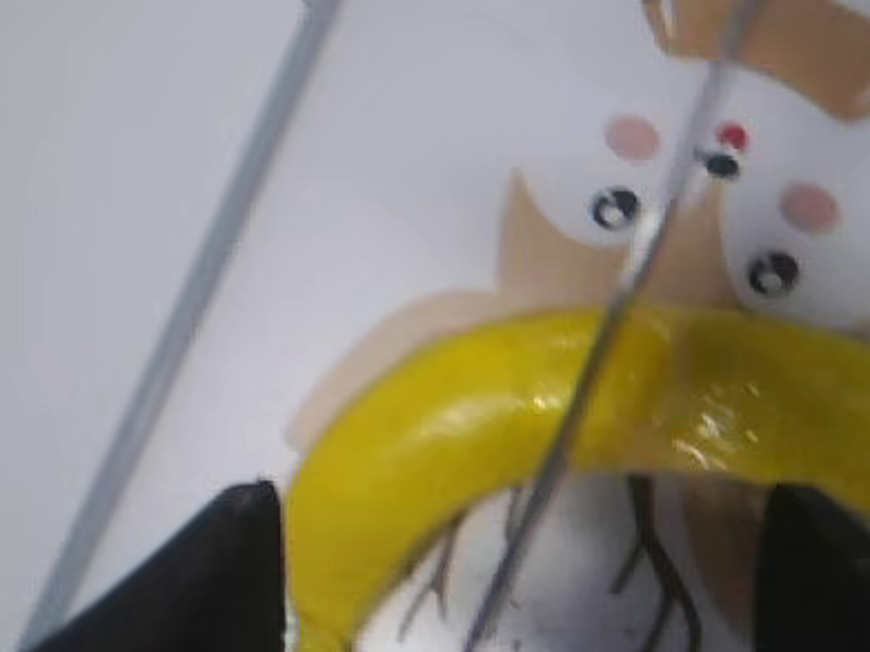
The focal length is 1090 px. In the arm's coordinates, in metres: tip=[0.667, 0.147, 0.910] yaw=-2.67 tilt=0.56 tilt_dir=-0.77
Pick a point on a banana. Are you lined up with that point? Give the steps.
Banana: at (762, 399)
Spot straight below the gripper: (624, 522)
Error right in the picture ≈ 0.030 m
Error up in the picture ≈ 0.026 m
Picture right, in the arm's axes = (cos(yaw), sin(yaw)) = (cos(-2.67), sin(-2.67)) = (-0.891, -0.454)
Picture up, in the arm's axes = (-sin(yaw), cos(yaw)) = (0.454, -0.891)
Move = error right × picture right + error up × picture up = 0.030 × (-0.891, -0.454) + 0.026 × (0.454, -0.891) = (-0.015, -0.037) m
Target = tip + move = (0.667, 0.147) + (-0.015, -0.037) = (0.652, 0.110) m
Length of the move = √((-0.015)² + (-0.037)²) = 0.040 m
Lined up (within 0.02 m)? 0.040 ≥ 0.02, so no
